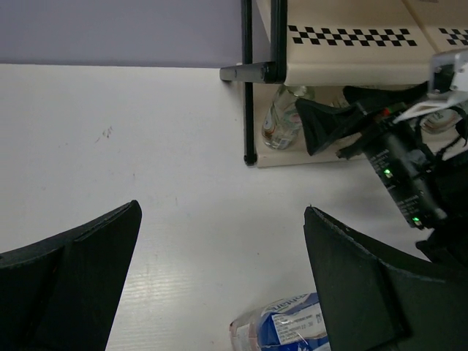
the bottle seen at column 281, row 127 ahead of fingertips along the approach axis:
28 cm.
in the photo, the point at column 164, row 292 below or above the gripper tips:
Below.
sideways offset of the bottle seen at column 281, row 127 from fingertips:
8 cm to the right.
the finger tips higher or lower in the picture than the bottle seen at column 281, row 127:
Lower.
